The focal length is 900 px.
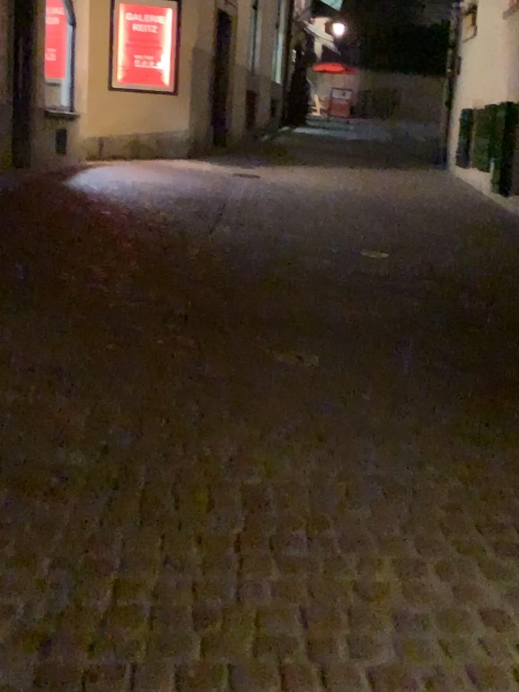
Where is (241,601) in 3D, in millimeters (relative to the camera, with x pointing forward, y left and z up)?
(2295, 44, -626)

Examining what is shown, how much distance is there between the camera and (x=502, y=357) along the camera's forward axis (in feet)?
14.0

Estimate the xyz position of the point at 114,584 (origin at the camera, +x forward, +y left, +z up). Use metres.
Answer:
(2.36, 0.37, -0.60)

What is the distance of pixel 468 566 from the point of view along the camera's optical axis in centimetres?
247

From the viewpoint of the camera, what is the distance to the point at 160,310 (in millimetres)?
4828

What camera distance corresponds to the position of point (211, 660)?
6.80 ft

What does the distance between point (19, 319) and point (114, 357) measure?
2.23 feet

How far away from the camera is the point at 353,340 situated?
4.46m

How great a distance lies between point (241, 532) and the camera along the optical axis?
263 cm

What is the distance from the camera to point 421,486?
9.67ft

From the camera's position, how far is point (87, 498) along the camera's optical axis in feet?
9.20

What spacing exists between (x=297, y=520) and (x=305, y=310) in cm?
234

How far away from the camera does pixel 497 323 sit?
4.80 meters

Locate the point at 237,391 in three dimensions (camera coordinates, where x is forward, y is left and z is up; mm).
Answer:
(3759, 90, -187)
